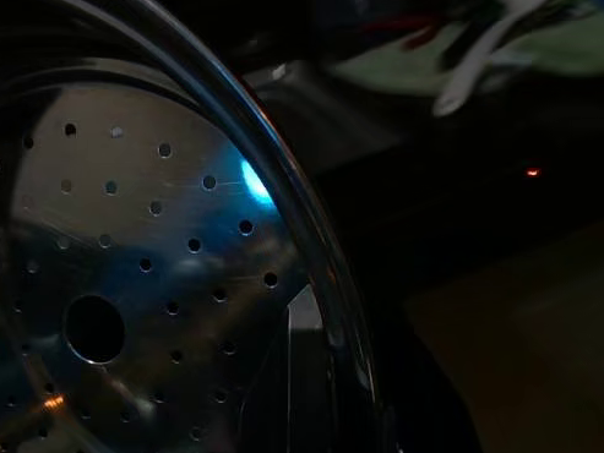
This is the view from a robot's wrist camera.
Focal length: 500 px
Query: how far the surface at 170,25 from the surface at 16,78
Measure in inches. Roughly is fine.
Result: about 3 in
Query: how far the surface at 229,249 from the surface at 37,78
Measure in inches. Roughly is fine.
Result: about 3 in
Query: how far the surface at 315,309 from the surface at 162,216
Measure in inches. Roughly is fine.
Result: about 3 in
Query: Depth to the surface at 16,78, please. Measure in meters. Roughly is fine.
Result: about 0.14 m
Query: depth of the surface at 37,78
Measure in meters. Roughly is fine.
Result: about 0.14 m
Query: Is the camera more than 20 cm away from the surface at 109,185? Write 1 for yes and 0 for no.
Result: 0
